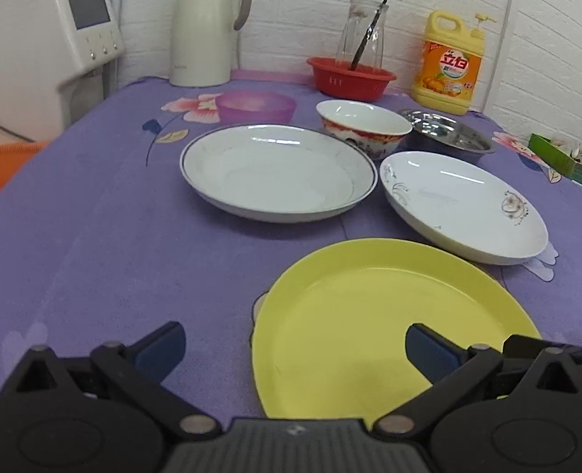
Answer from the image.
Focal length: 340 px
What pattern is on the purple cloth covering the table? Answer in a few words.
Large printed flowers
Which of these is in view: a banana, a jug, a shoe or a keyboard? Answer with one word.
Jug
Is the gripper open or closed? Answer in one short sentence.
The gripper is open.
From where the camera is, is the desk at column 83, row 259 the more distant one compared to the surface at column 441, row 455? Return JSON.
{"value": true}
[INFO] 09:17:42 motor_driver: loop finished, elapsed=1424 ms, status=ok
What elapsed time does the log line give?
1424 ms
